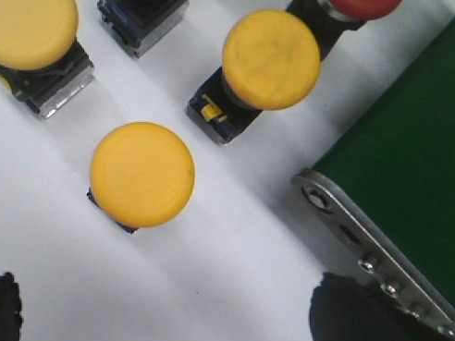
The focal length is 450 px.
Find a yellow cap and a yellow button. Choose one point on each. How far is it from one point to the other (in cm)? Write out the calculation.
Yellow cap: at (271, 50), depth ~ 17.1 cm
Yellow button: at (24, 34), depth ~ 16.0 cm
Difference across the image ~ 8.9 cm
Depth difference = 17.1 - 16.0 = 1.1 cm
Distance = sqrt(difference across the image**2 + depth difference**2) = sqrt(8.9**2 + 1.1**2) = 9.0 cm
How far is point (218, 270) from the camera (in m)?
0.239
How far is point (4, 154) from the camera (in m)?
0.228
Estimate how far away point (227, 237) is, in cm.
24.0
